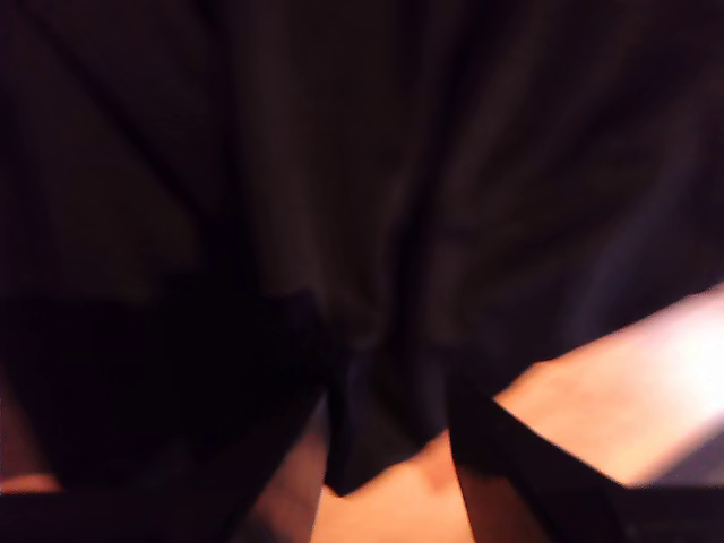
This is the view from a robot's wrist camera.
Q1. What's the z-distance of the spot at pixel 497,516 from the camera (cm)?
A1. It's roughly 9.2 cm from the lens.

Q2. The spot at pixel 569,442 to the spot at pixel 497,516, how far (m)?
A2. It's about 0.187 m.

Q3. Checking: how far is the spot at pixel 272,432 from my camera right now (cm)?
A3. The depth is 9.8 cm.

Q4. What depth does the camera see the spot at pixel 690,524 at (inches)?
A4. 2.0 in.

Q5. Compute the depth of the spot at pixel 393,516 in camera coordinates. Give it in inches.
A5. About 8.9 in.

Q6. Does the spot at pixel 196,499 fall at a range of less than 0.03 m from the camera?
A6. No.

